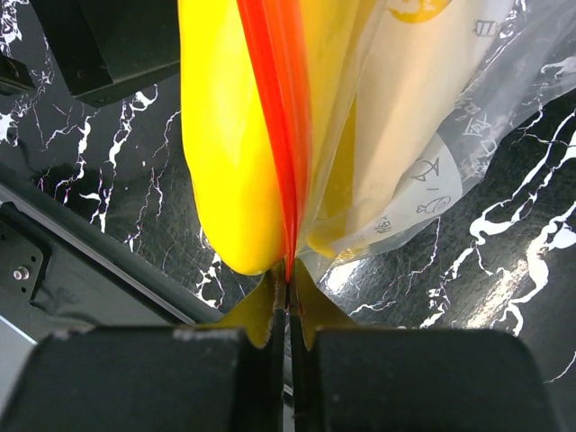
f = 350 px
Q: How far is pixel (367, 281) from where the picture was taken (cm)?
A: 27.4cm
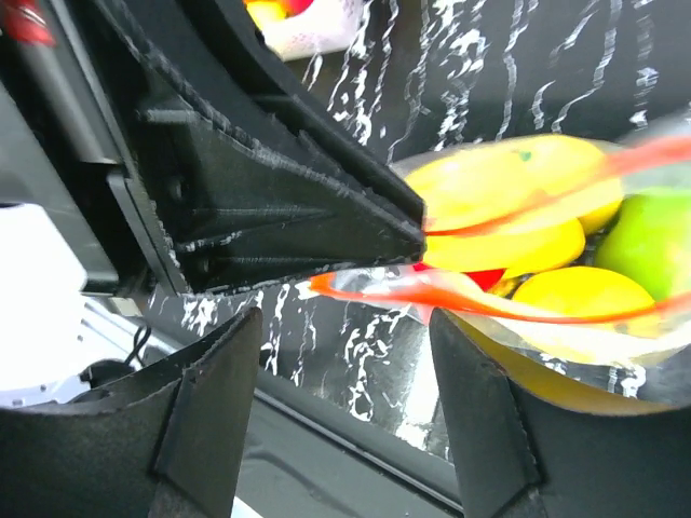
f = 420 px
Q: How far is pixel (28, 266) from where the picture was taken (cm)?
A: 64.5cm
